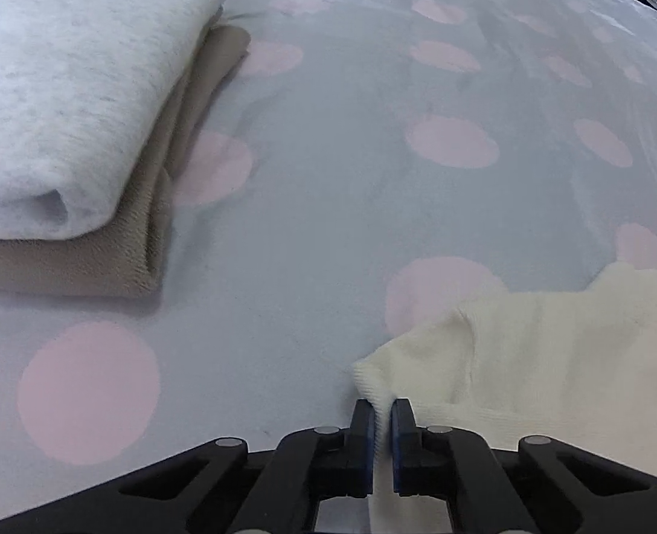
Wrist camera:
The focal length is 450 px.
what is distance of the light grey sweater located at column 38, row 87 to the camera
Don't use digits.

Six inches

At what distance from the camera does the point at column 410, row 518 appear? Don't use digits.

Six inches

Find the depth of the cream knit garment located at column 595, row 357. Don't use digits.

Eight inches

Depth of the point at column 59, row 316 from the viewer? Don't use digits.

Eight inches

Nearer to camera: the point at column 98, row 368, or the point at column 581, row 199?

The point at column 98, row 368

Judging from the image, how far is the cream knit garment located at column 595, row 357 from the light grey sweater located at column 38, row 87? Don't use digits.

Twelve inches

